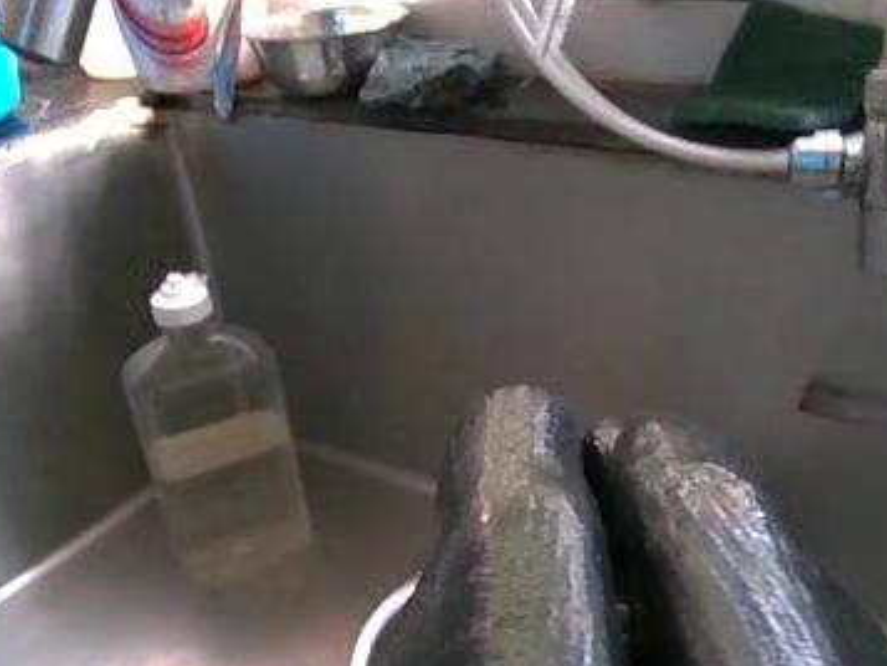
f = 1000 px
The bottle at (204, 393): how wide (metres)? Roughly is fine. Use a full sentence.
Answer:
The real width of the bottle at (204, 393) is roughly 0.08 m.
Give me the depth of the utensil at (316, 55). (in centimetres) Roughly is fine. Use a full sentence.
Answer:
The utensil at (316, 55) lies at roughly 50 cm from the camera.
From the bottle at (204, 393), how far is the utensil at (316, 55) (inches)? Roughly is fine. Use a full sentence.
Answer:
The distance of the bottle at (204, 393) from the utensil at (316, 55) is about 7 in.
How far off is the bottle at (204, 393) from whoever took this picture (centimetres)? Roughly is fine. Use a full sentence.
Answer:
The distance from the camera to the bottle at (204, 393) is 50 cm.
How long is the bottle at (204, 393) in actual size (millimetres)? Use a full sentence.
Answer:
Taking its longest dimension, the bottle at (204, 393) measures about 175 mm.
